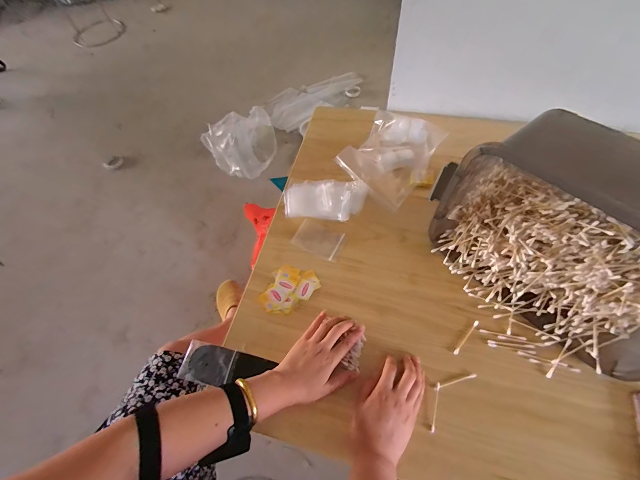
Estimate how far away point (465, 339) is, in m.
0.512
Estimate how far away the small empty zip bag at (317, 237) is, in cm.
63.9
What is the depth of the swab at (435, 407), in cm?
46.9
